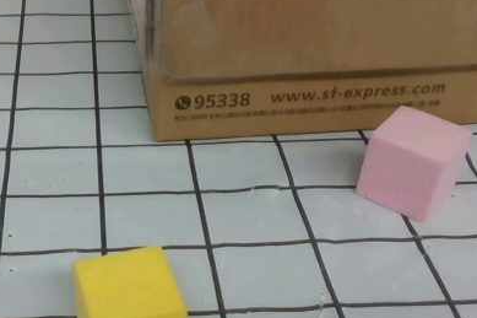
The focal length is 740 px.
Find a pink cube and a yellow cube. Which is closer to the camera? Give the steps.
Pink cube: pixel (411, 162), depth: about 34.2 cm
Yellow cube: pixel (128, 314), depth: about 25.8 cm
Depths: 25.8 < 34.2
Answer: yellow cube
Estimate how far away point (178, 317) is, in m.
0.262
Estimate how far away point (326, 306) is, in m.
0.313
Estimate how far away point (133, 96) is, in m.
0.441
